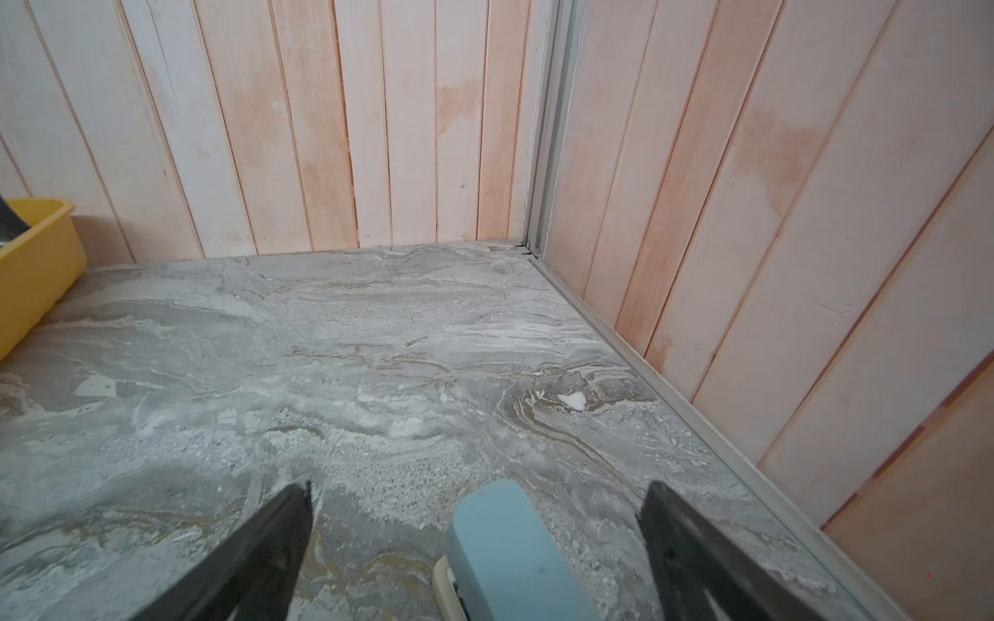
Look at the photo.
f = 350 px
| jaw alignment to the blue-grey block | 1 cm to the right, 5 cm down |
